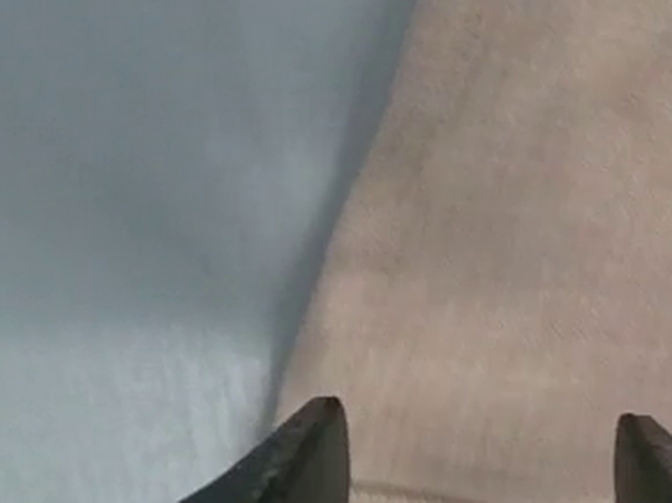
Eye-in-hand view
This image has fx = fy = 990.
Relative to the camera, the point at (467, 428) sits at a depth of 17.5 cm.
The distance from the camera to the point at (647, 74) comes out to 15.3 cm.
The point at (148, 224) sits 14.9 cm from the camera.
The image puts the point at (202, 144) at a depth of 14.5 cm.
The point at (75, 238) sits 14.7 cm from the camera.
From the lens, the point at (444, 169) is about 15.3 cm away.
The straight-line distance between the point at (75, 238) and the point at (444, 169) is 5.5 cm.
